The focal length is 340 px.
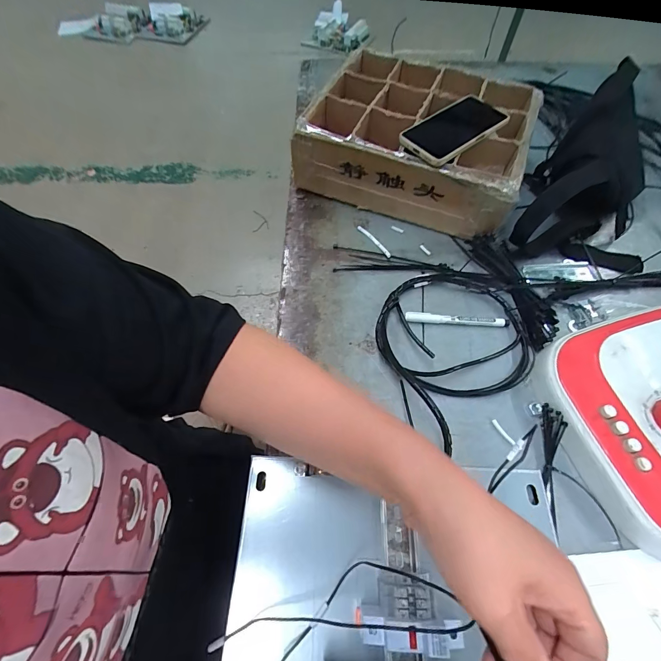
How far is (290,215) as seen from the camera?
55.6cm

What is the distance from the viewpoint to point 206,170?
1.48m

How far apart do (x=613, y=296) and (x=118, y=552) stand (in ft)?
2.08

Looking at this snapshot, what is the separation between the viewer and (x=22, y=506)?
0.480 feet

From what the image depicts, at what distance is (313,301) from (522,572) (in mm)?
364

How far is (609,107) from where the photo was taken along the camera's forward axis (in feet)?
1.75

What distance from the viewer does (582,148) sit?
0.51 m

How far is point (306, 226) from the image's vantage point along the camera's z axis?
0.55 m

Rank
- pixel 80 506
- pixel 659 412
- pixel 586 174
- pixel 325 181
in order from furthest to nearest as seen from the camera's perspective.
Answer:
pixel 325 181, pixel 586 174, pixel 659 412, pixel 80 506

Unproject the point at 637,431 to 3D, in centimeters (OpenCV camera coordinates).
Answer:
(31.4, 10.3, 34.8)

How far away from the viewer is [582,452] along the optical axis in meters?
0.37

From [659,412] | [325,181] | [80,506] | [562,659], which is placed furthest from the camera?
[325,181]

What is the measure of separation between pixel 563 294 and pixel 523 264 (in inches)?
2.72

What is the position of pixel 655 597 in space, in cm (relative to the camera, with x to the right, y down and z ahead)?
(30.5, 25.1, 32.0)

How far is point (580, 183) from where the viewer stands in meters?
0.45

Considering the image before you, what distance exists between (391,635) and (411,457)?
0.540ft

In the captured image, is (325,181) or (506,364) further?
(325,181)

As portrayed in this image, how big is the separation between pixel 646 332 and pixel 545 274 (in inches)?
5.85

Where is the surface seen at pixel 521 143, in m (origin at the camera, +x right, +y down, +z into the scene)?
(0.278, -0.273, 0.496)

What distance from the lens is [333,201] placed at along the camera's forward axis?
0.57m

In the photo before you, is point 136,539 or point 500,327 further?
point 500,327

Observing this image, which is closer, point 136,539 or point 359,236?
point 136,539

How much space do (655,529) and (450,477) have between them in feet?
0.92
